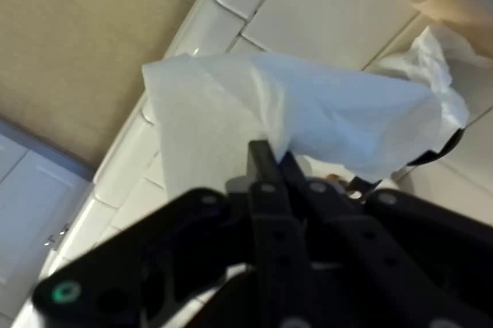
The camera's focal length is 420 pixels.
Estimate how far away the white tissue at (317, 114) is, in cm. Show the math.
Real size ≈ 12.2 cm
Opposite edges: (157, 128), (441, 105)
Apparent size = sqrt((441 - 157)^2 + (128 - 105)^2) = 285 px
Depth = focal length * real size / apparent size = 420 * 12.2 / 285 = 18.0 cm
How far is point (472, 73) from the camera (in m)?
0.366
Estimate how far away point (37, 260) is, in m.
1.503
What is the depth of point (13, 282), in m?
1.402
